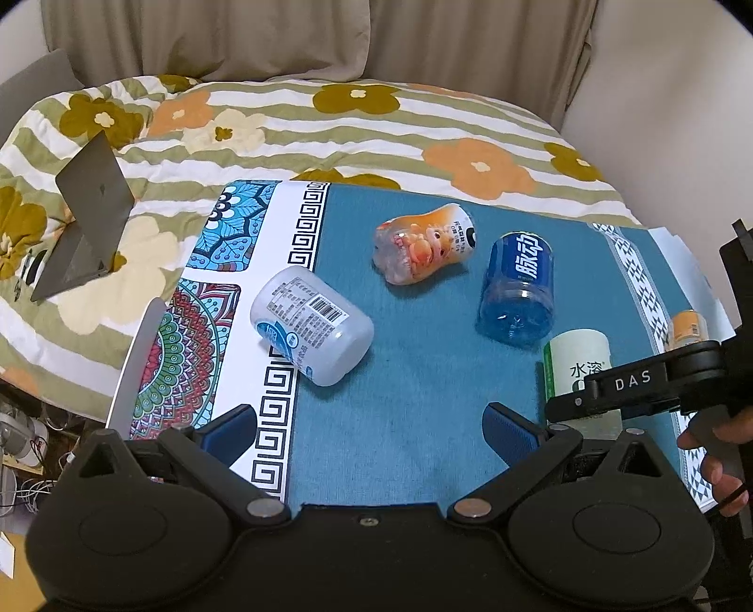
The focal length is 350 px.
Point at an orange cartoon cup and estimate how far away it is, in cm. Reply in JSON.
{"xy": [412, 245], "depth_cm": 27.8}
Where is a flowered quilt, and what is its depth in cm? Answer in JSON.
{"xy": [181, 137], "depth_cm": 77.9}
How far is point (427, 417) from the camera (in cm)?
25.8
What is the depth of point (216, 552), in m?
0.046
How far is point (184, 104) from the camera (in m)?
0.868
